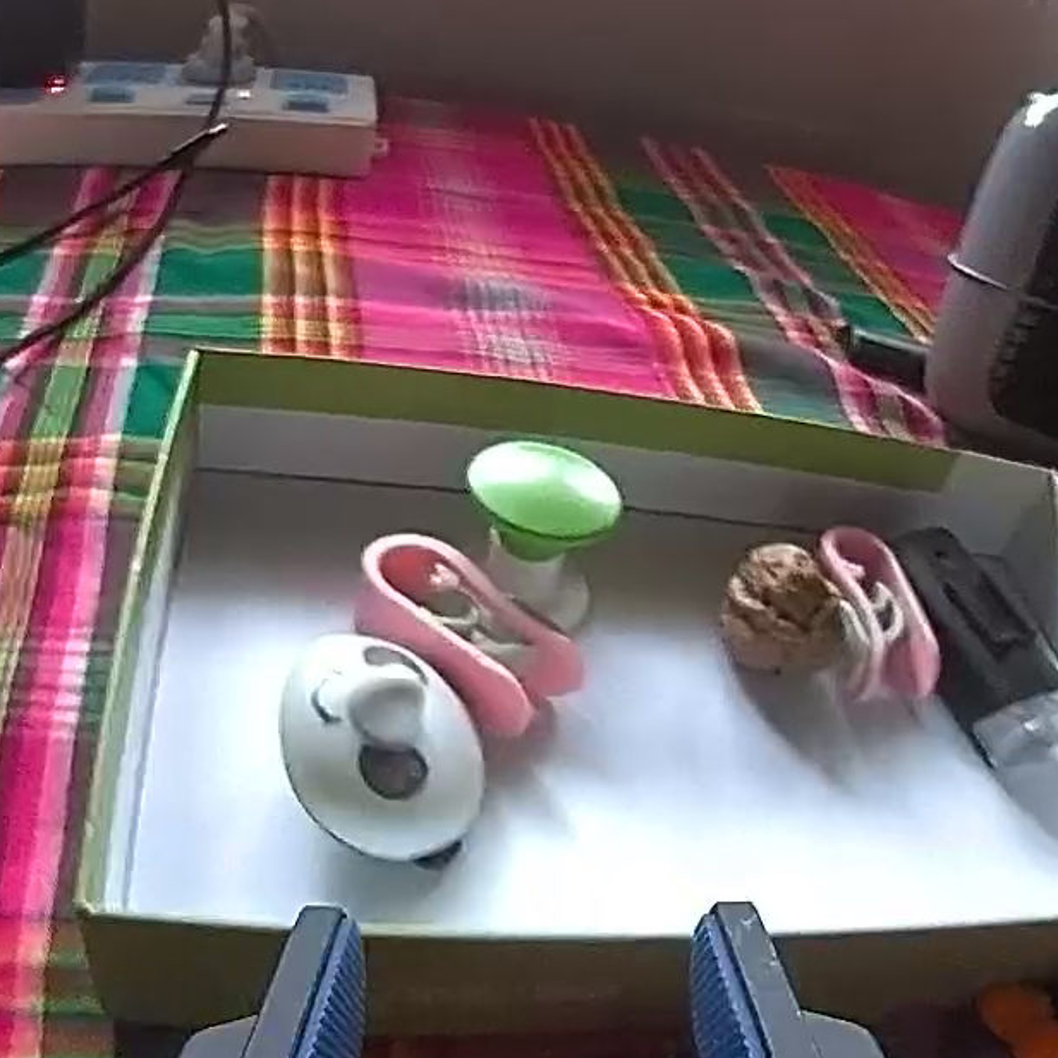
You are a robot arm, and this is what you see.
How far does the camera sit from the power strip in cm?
The power strip sits about 36.2 centimetres away.
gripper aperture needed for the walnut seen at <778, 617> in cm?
Maybe 2.6 centimetres.
